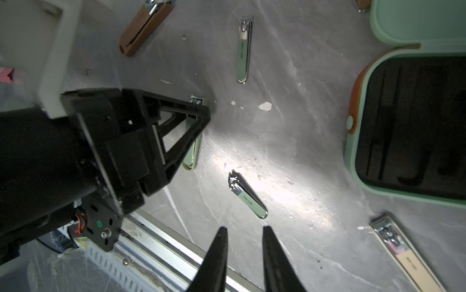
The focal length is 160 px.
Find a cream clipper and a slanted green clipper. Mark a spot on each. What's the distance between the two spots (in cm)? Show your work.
Cream clipper: pixel (408, 255), depth ≈ 15.1 cm
Slanted green clipper: pixel (248, 196), depth ≈ 18.7 cm
Difference in the image plane ≈ 15.1 cm
Depth difference = 18.7 − 15.1 = 3.6 cm
Distance = √(difference in the image plane² + depth difference²) = √(15.1² + 3.6²) = 15.5 cm
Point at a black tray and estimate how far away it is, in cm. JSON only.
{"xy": [413, 121], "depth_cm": 13.1}
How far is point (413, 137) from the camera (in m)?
0.133
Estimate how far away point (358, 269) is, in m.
0.164
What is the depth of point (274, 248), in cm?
7.4
